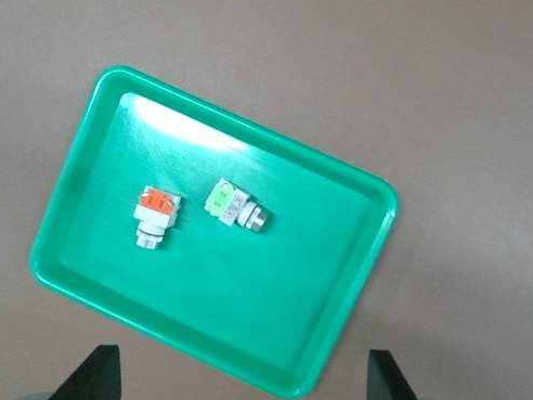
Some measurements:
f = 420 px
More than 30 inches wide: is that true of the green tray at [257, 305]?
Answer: nope
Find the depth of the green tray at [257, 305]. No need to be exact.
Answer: 18 inches
